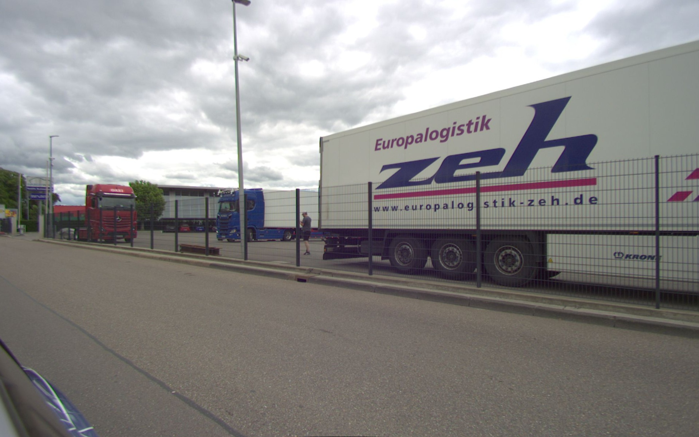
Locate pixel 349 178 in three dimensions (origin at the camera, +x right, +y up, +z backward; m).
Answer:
(0.16, 1.10, -10.57)

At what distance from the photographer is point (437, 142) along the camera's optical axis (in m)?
8.57

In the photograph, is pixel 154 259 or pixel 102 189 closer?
pixel 154 259

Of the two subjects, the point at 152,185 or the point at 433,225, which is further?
the point at 152,185

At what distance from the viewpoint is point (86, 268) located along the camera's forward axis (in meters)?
12.5

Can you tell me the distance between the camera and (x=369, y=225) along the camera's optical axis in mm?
10013

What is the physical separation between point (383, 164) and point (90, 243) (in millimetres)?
21731

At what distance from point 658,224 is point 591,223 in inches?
35.2

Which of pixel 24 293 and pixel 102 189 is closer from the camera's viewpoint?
pixel 24 293

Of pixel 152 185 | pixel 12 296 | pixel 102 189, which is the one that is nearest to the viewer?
pixel 12 296

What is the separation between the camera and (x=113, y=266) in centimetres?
1315

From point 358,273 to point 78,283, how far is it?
7.12 metres

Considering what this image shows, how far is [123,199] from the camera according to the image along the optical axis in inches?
1028

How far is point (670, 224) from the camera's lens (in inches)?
222

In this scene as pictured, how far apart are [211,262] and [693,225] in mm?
12170

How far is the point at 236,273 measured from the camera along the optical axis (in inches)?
426

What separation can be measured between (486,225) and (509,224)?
1.52 feet

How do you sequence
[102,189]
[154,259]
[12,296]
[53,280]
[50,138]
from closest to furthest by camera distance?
[12,296], [53,280], [154,259], [102,189], [50,138]

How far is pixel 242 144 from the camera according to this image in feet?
42.3

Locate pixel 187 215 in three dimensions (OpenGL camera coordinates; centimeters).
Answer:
(-611, 5, -1417)

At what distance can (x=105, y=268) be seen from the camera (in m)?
12.4

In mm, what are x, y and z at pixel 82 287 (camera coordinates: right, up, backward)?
(-6193, -1615, -8616)

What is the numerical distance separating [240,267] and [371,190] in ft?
15.3
